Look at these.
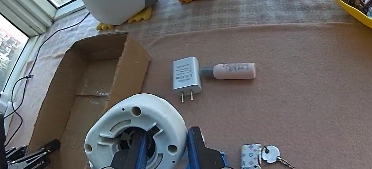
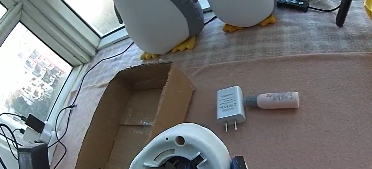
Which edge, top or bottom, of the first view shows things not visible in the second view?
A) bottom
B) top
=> A
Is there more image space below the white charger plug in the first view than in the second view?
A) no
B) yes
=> B
